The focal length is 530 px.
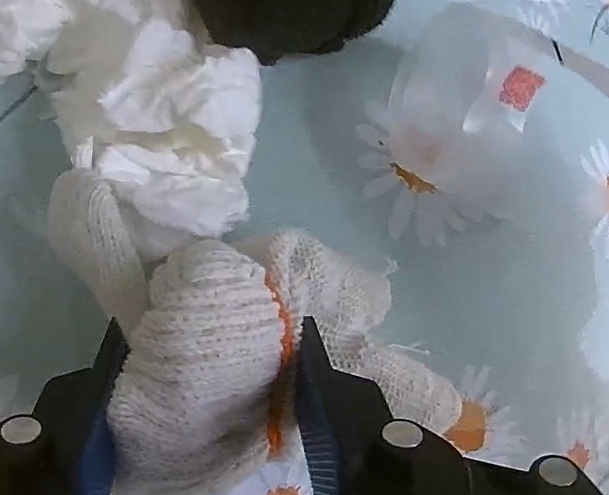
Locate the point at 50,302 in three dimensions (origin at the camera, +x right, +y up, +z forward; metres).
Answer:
(-0.070, -0.016, 0.134)

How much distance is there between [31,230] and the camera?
0.441 feet

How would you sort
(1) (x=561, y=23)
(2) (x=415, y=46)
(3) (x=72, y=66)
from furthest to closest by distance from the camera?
(1) (x=561, y=23), (2) (x=415, y=46), (3) (x=72, y=66)

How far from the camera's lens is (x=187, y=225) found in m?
0.13

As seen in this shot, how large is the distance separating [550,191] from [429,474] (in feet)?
0.59

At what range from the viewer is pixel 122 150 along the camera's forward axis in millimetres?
117

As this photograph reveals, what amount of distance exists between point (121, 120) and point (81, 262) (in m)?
0.03

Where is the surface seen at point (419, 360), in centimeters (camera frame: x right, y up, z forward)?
(4.1, -3.9, 17.9)

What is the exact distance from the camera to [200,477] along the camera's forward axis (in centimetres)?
10.3

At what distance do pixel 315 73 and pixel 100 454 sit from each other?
0.472 feet

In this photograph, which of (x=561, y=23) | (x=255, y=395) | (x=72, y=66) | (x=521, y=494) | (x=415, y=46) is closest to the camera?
(x=521, y=494)

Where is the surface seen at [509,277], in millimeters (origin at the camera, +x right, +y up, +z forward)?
(82, -13, 201)

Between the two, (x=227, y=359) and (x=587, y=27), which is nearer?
(x=227, y=359)

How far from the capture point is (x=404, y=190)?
0.19 meters

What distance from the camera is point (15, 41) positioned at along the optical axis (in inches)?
4.44

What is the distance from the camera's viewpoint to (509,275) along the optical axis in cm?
20.1

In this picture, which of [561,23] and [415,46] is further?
[561,23]

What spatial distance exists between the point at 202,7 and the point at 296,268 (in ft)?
0.24

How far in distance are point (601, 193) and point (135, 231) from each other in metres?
0.23

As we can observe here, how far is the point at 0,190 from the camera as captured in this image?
132 mm

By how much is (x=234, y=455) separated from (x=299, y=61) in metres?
0.13

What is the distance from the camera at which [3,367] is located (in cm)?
12.6

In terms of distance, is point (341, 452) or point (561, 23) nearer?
point (341, 452)
